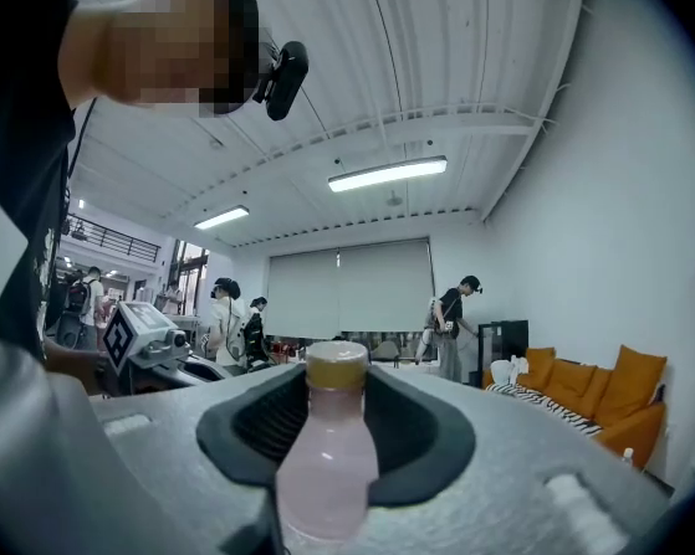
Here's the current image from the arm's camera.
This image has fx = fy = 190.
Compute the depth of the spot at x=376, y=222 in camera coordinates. Looks like 12.2 ft.
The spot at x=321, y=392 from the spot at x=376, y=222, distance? Estimated: 12.6 ft.
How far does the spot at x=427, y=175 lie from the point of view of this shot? The depth is 7.8 ft.
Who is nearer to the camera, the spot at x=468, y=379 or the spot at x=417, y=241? The spot at x=468, y=379, it seems.
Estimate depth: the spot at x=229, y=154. Somewhere near 5.8 ft.
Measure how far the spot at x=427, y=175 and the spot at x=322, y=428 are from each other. Roughly 9.8 ft.
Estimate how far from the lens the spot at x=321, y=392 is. Close to 0.3 ft.
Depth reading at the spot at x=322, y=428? I'd estimate 0.3 ft.
